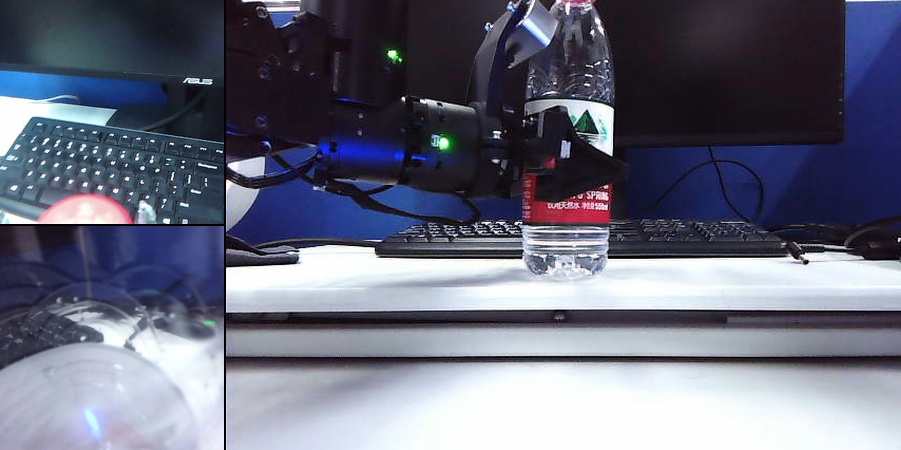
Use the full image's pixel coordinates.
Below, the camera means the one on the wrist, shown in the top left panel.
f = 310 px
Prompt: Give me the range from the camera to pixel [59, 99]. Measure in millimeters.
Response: 574 mm.

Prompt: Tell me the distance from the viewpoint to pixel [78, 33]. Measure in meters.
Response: 0.341 m.

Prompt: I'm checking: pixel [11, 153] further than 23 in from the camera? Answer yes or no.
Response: No.

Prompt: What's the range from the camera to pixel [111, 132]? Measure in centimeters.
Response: 43.5 cm.

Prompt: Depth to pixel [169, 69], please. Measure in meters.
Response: 0.340 m.

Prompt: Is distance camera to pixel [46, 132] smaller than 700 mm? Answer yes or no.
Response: Yes.

